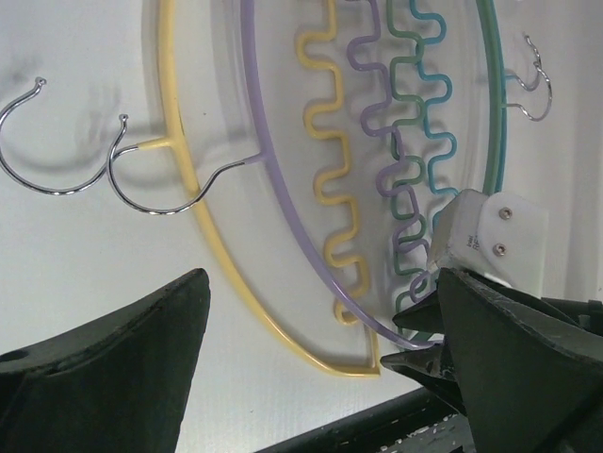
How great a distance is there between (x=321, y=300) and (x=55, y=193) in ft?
0.592

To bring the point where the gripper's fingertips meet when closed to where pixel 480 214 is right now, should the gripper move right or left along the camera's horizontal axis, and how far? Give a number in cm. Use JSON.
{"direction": "right", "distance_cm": 7.6}

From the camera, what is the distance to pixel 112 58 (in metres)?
0.219

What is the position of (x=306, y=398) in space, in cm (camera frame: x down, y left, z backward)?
(13.0, -0.4, -30.4)

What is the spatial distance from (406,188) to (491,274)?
16.4cm

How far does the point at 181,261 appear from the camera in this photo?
0.247 m

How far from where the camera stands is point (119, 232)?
228mm

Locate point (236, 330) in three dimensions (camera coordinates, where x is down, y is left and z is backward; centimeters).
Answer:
(6.9, 4.2, -26.9)

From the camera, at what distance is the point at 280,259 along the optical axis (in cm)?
28.0

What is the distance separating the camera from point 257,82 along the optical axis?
260 millimetres

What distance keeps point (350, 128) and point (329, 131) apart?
0.019 meters

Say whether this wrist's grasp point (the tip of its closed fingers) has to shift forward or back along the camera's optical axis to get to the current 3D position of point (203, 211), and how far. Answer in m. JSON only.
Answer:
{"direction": "forward", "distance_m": 0.099}

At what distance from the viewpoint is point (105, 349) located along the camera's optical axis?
3.23 inches

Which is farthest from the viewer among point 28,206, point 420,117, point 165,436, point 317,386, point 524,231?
point 420,117

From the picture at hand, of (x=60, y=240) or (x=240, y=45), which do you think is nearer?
(x=60, y=240)

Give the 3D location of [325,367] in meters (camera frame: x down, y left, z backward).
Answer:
(0.106, -0.019, -0.302)

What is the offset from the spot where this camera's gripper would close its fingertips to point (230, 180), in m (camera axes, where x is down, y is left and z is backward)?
(-0.047, 0.052, -0.108)

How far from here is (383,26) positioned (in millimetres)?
302

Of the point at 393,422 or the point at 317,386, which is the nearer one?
the point at 317,386

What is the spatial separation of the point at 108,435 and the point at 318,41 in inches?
10.34

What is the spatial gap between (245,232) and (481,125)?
0.254 metres

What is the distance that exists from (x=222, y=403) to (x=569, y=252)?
456mm

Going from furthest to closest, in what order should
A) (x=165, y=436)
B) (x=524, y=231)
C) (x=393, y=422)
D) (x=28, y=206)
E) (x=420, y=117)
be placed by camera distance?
(x=393, y=422) → (x=420, y=117) → (x=28, y=206) → (x=524, y=231) → (x=165, y=436)

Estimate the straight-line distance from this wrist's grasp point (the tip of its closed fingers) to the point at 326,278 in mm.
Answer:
153

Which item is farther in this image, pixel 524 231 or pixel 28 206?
pixel 28 206

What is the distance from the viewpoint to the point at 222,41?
24.6 cm

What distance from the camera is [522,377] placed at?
8.3 centimetres
